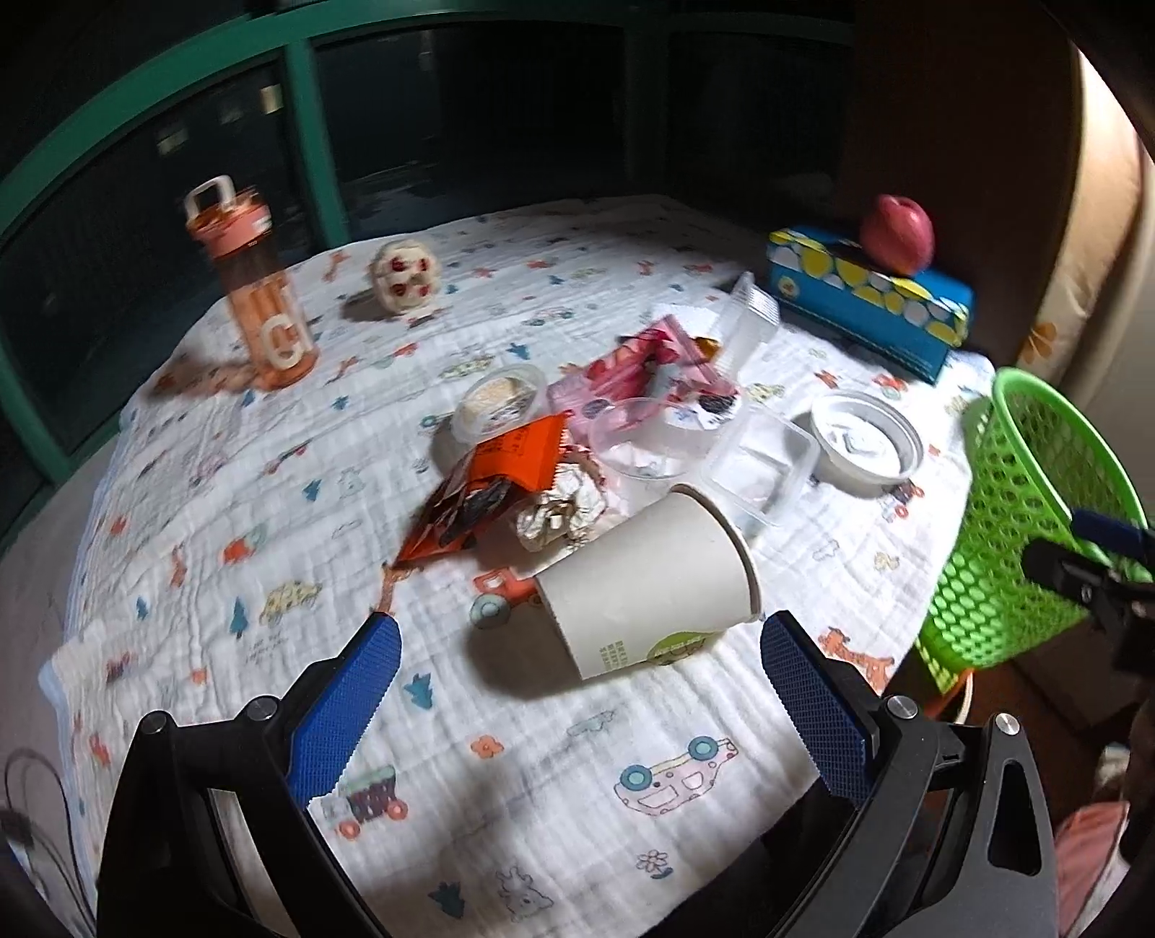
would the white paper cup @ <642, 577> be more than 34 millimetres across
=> Yes.
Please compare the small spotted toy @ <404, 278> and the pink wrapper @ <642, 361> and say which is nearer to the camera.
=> The pink wrapper.
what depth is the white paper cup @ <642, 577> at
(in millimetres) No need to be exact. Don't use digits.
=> One hundred seventy-six millimetres.
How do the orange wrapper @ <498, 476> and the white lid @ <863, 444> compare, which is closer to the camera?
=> The orange wrapper.
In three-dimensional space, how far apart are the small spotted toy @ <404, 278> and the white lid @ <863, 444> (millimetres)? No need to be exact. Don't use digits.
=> Four hundred sixty-eight millimetres.
